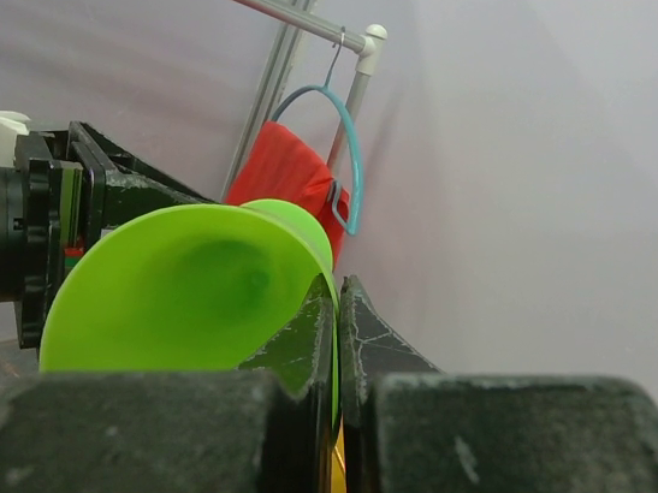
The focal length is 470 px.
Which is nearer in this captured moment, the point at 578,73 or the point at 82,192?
the point at 82,192

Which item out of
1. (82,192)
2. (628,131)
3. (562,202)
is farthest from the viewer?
(562,202)

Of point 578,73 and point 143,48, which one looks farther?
point 143,48

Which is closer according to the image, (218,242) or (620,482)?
(620,482)

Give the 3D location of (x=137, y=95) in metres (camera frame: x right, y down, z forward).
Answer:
(-0.283, -0.223, 0.694)

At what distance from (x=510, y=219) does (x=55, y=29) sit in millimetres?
621

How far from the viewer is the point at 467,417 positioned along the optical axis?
3.2 cm

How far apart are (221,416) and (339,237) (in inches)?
19.45

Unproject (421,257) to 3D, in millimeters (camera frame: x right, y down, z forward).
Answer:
(137, 17, 691)

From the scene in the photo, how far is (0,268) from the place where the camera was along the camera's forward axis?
0.18m

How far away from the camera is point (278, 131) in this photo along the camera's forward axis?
677 millimetres

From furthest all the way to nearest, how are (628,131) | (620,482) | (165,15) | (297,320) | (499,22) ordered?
(165,15) → (499,22) → (628,131) → (297,320) → (620,482)

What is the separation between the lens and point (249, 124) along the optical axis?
0.87 m

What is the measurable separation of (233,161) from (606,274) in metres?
0.65

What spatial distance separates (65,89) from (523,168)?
609mm

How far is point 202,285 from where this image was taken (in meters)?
0.16

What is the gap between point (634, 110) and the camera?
51.5 centimetres

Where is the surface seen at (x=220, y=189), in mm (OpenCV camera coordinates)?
(-209, -111, 912)

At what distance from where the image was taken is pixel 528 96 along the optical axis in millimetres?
587

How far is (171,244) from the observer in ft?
0.45

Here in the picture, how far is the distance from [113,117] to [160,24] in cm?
14.9

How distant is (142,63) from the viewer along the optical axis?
0.68 metres

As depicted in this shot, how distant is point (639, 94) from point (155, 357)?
0.58 metres
